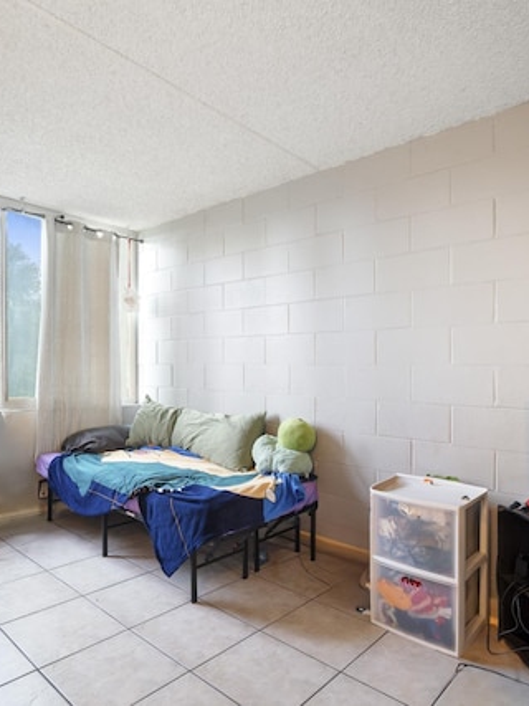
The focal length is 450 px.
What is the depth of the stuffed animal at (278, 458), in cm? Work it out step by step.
Edge pixels: (251, 452), (312, 458)
True span: about 38.6 cm
Span in the image = sqrt((312 - 251)^2 + (458 - 452)^2) = 61 px
Depth = focal length * true span / span in the image = 450 * 38.6 / 61 = 284.8 cm
